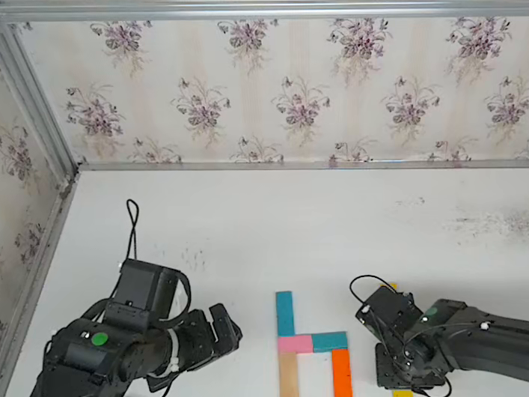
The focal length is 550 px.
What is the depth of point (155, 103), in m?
1.151
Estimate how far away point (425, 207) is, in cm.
116.3
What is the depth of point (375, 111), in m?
1.175
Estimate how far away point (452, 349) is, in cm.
63.0
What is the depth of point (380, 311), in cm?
73.4
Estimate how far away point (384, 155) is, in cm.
125.8
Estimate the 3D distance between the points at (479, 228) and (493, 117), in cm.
25.6
